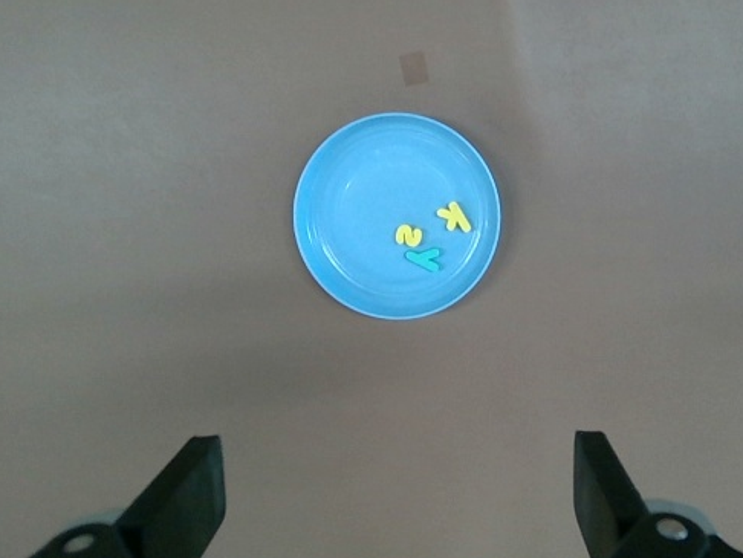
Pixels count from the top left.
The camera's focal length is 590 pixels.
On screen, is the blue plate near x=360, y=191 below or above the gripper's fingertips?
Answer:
above
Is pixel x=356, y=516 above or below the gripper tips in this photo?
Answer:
below
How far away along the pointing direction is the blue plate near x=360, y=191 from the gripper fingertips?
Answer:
about 0.421 metres
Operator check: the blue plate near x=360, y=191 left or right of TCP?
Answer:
left
